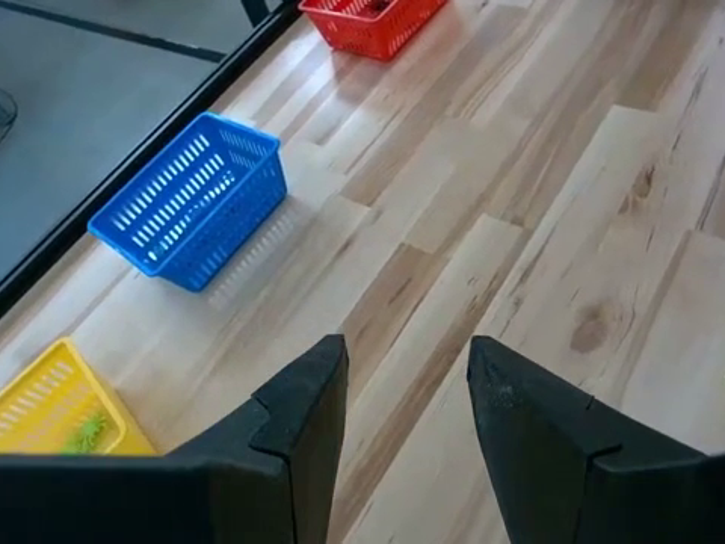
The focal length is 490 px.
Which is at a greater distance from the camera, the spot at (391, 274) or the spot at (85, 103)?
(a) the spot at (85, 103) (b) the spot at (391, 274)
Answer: a
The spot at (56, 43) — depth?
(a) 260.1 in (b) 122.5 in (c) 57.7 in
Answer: b
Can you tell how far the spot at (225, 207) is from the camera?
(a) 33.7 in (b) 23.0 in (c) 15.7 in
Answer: c
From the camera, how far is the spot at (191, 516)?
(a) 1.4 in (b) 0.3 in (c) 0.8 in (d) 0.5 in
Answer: a
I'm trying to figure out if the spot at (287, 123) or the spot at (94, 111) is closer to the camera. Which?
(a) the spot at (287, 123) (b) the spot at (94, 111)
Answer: a
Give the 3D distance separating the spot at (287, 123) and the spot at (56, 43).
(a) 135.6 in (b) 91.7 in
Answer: a
